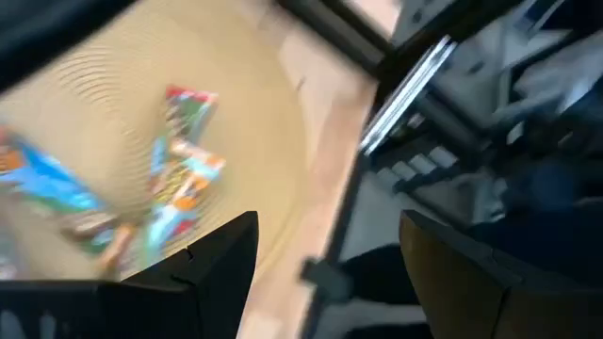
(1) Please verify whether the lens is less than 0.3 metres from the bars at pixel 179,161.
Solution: yes
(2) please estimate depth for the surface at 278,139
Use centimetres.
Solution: 33.2 centimetres
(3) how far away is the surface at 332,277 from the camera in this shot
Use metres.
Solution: 0.310 metres
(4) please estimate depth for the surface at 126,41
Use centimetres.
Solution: 28.1 centimetres
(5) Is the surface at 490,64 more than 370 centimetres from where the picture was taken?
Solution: no
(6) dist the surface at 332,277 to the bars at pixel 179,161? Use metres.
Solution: 0.186 metres
